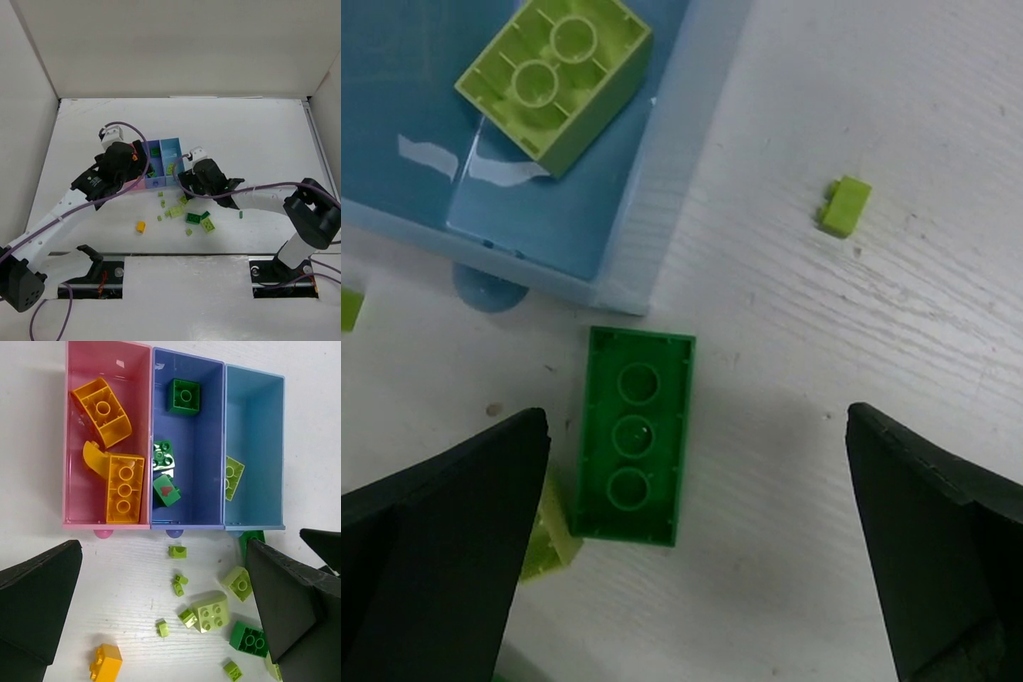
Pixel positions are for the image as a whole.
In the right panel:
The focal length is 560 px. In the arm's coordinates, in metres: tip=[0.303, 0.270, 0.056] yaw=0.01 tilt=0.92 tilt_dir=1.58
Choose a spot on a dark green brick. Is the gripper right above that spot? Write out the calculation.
Dark green brick: pixel (634, 434)
Going straight down, the gripper lands at: (701, 409)
Error right in the picture ~ -0.020 m
Error up in the picture ~ -0.007 m
Picture right, in the arm's axes = (cos(yaw), sin(yaw)) = (cos(0.01), sin(0.01)) = (1.000, 0.010)
Picture up, in the arm's axes = (-sin(yaw), cos(yaw)) = (-0.010, 1.000)
Move = error right * picture right + error up * picture up = -0.020 * (1.000, 0.010) + (-0.007) * (-0.010, 1.000) = (-0.020, -0.007) m
Goal = tip + move = (0.303, 0.270) + (-0.020, -0.007) = (0.283, 0.263) m
Length of the move = sqrt((-0.020)**2 + (-0.007)**2) = 0.021 m
Lined up (within 0.02 m)? 0.021 >= 0.02, so no
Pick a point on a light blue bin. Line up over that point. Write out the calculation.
Light blue bin: pixel (344, 128)
Going straight down, the gripper lands at: (701, 409)
Error right in the picture ~ -0.077 m
Error up in the picture ~ 0.069 m
Picture right, in the arm's axes = (cos(yaw), sin(yaw)) = (cos(0.01), sin(0.01)) = (1.000, 0.010)
Picture up, in the arm's axes = (-sin(yaw), cos(yaw)) = (-0.010, 1.000)
Move = error right * picture right + error up * picture up = -0.077 * (1.000, 0.010) + 0.069 * (-0.010, 1.000) = (-0.078, 0.068) m
Goal = tip + move = (0.303, 0.270) + (-0.078, 0.068) = (0.225, 0.338) m
Length of the move = sqrt((-0.078)**2 + 0.068**2) = 0.103 m
Already lined up (within 0.02 m)? 0.103 >= 0.02, so no
